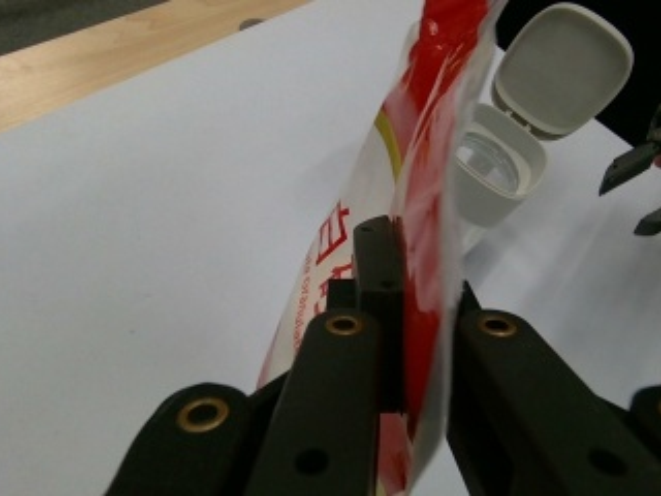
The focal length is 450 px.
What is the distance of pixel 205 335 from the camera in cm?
28.9

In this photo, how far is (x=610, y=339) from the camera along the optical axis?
376mm

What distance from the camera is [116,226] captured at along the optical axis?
0.31 metres

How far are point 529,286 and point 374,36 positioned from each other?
0.32 m

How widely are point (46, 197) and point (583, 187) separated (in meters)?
0.49

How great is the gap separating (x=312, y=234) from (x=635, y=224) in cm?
35.6

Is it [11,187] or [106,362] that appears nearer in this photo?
[106,362]

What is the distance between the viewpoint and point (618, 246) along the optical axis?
0.44 meters

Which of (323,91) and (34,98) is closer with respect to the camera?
(34,98)

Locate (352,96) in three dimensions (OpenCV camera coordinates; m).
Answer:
(0.022, -0.149, 0.440)

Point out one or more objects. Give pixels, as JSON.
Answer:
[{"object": "pouch", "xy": [426, 156]}]

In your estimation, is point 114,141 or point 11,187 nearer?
point 11,187

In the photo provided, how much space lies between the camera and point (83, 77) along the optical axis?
39.1 cm

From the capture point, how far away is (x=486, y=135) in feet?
1.09

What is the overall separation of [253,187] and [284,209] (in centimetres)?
3.1

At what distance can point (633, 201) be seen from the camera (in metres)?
0.48

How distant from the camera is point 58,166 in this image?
0.32 m

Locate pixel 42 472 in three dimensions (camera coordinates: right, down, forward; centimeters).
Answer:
(-14.7, 11.5, 23.3)
